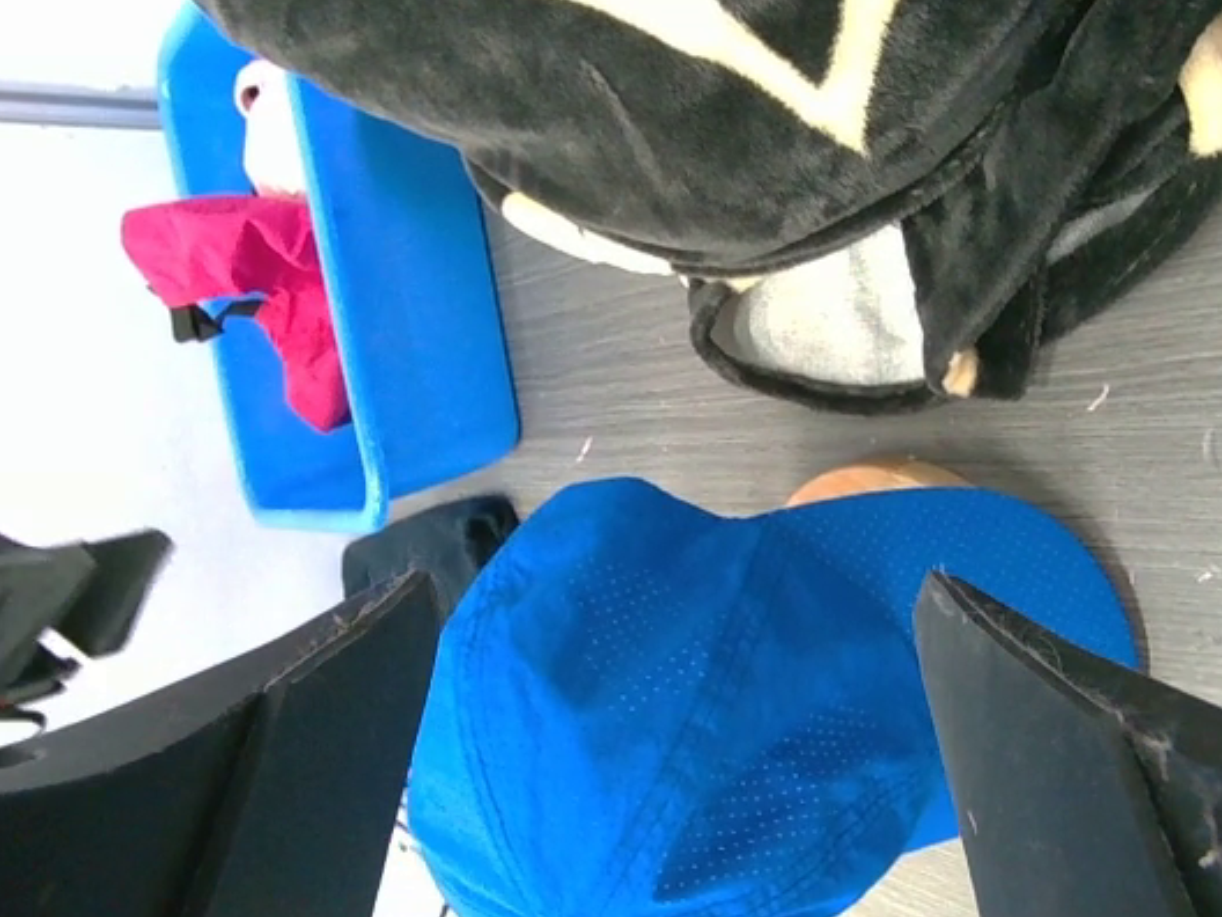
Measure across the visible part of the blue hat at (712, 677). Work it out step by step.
Actual size ≈ 16.1 cm
Edges: (556, 497), (883, 873)
Size in the image = √((883 - 556)² + (873 - 497)²) = 498 px
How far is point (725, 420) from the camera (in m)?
0.490
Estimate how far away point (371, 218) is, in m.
0.561
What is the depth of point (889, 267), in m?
0.383
